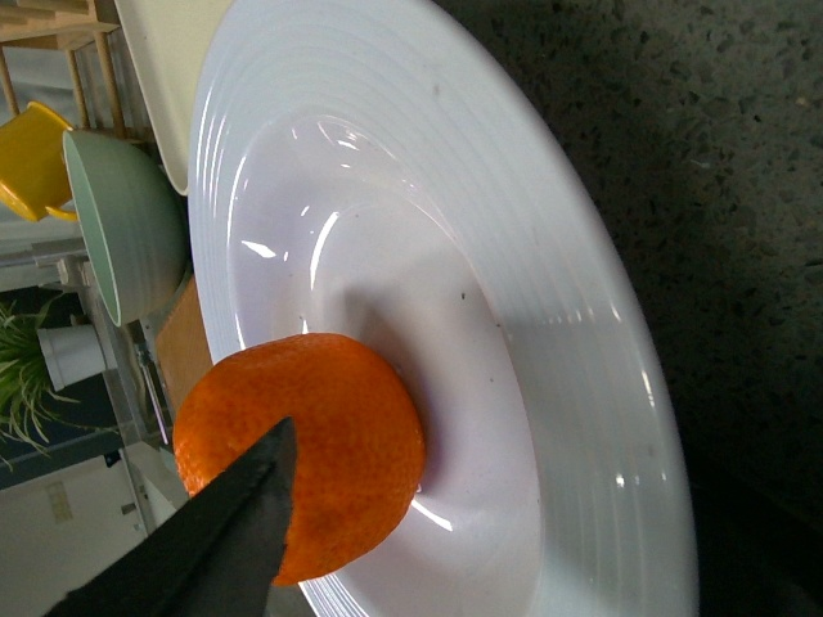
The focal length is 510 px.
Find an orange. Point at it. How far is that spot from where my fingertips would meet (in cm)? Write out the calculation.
Where the fingertips would meet: at (452, 429), depth ≈ 10.0 cm
Orange: at (361, 453), depth ≈ 13.4 cm
Ahead = object depth − fingertip depth = 13.4 − 10.0 = 3.4 cm
Right of the fingertips ≈ -2.1 cm
Down from the fingertips ≈ 1.4 cm
Distance = √(ahead² + right² + down²) = √(3.4² + (-2.1)² + 1.4²) = 4.2 cm
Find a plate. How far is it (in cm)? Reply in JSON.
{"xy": [383, 198], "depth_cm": 14.0}
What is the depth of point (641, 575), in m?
0.072
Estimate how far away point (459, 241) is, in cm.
8.6
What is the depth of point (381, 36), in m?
0.082
